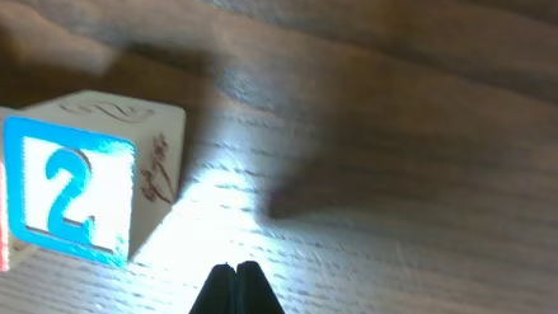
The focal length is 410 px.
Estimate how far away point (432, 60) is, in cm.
9.1
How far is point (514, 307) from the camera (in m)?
0.102
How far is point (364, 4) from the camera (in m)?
0.091
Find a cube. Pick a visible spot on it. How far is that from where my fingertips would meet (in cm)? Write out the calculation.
Where the fingertips would meet: at (229, 293), depth ≈ 9.5 cm
Cube: at (94, 143), depth ≈ 8.1 cm
Forward = object depth - fingertip depth = 8.1 - 9.5 = -1.4 cm
Right of the fingertips ≈ -2.6 cm
Down from the fingertips ≈ -3.5 cm
Distance = sqrt(forward^2 + right^2 + down^2) = sqrt((-1.4)^2 + (-2.6)^2 + (-3.5)^2) = 4.6 cm
